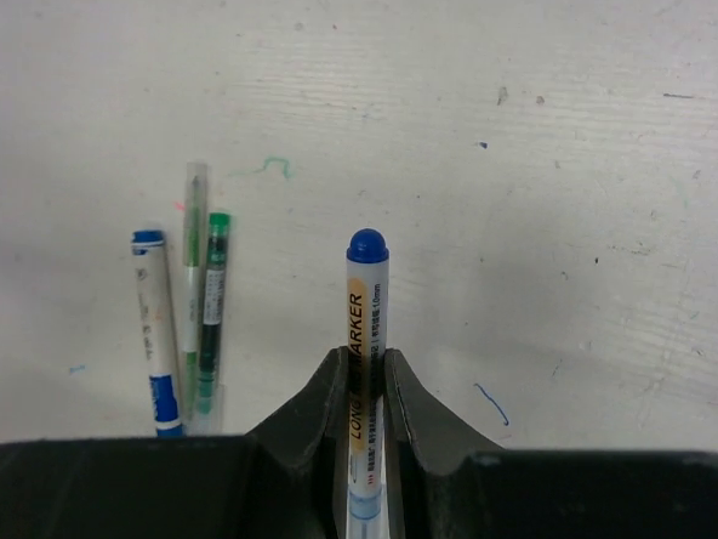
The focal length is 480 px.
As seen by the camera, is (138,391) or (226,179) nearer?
(226,179)

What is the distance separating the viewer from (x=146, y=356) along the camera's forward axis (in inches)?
11.11

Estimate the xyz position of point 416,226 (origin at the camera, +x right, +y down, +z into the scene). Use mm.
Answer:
(26, -19, 214)

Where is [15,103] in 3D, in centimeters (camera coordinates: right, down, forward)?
(-20.0, -9.6, 28.2)

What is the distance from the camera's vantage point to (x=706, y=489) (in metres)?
0.031

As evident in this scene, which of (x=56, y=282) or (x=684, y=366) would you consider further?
(x=56, y=282)

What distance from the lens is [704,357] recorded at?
18.3 cm

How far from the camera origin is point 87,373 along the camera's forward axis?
0.301 m

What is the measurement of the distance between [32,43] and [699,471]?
0.344 meters

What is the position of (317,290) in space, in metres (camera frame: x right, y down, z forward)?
(-0.021, 0.011, 0.236)

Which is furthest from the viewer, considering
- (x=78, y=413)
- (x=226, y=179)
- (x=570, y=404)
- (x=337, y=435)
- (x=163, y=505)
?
(x=78, y=413)

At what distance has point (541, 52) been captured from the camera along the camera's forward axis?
0.185 m

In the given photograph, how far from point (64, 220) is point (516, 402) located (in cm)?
27.1

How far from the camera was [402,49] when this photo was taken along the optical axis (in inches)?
8.00

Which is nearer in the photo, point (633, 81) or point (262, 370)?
point (633, 81)

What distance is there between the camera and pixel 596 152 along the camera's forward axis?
18.5cm

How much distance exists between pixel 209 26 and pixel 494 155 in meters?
0.149

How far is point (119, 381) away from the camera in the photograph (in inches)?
11.56

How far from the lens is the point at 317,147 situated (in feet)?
0.734

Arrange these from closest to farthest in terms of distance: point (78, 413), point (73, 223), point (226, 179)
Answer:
point (226, 179) → point (73, 223) → point (78, 413)

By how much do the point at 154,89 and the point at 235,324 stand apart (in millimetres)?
128

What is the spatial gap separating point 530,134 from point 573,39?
0.122 feet

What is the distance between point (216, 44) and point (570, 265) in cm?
19.2
